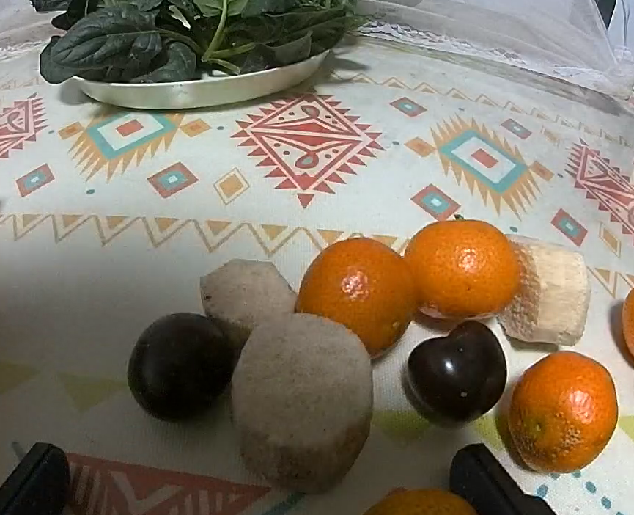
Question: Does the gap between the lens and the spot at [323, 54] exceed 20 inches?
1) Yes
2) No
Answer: 2

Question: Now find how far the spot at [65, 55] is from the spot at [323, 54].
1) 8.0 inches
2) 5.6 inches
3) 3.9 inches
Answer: 2

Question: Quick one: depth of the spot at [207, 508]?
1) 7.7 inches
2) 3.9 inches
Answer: 2

